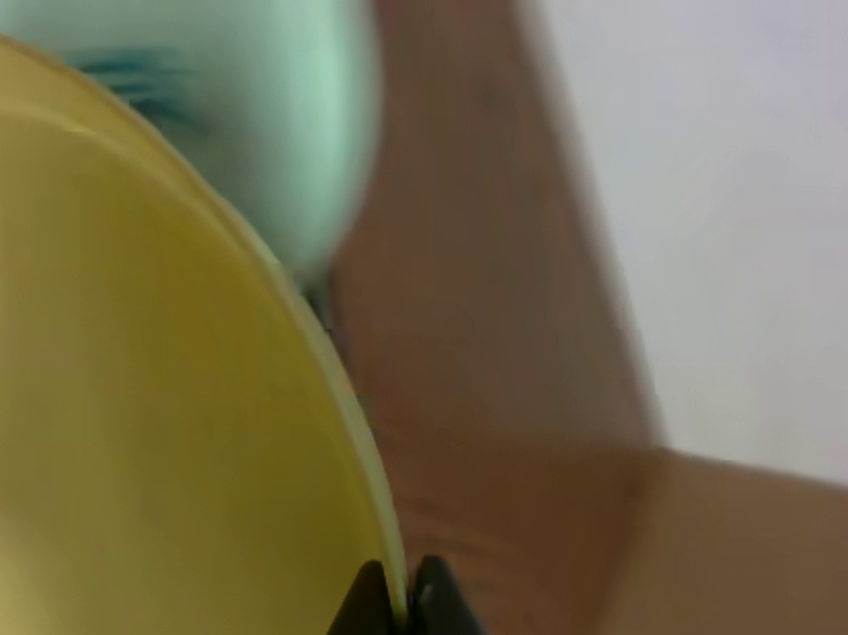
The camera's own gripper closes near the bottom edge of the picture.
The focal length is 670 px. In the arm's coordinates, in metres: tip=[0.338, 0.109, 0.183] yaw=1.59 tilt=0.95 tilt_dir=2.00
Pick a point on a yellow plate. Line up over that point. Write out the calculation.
Yellow plate: at (66, 520)
Where the gripper would land: (201, 543)
Offset right in the picture ≈ -0.009 m
Offset up in the picture ≈ 0.000 m
Picture right, in the arm's axes = (cos(yaw), sin(yaw)) = (cos(1.59), sin(1.59)) = (-0.019, 1.000)
Picture up, in the arm's axes = (-sin(yaw), cos(yaw)) = (-1.000, -0.019)
Move = offset right · picture right + offset up · picture up = -0.009 · (-0.019, 1.000) + 0.000 · (-1.000, -0.019) = (0.000, -0.009) m
Target = tip + move = (0.338, 0.109) + (0.000, -0.009) = (0.338, 0.100) m
Distance to move = √(0.000² + (-0.009)²) = 0.009 m
Already lined up (within 0.02 m)? 0.009 < 0.02, so yes
